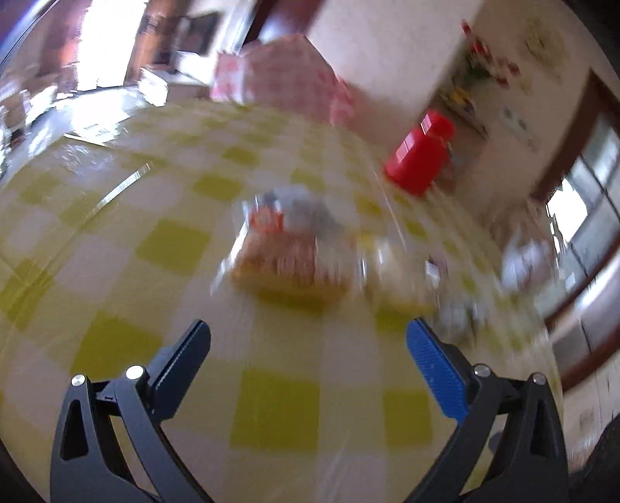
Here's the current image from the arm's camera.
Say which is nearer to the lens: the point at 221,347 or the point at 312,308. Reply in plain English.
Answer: Pretty sure it's the point at 221,347.
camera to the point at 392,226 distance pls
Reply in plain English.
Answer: Depth: 389 mm.
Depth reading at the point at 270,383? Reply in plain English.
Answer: Approximately 141 mm.
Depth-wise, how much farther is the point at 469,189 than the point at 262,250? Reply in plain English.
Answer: That's about 988 mm.
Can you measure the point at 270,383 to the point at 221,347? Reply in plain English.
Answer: roughly 41 mm
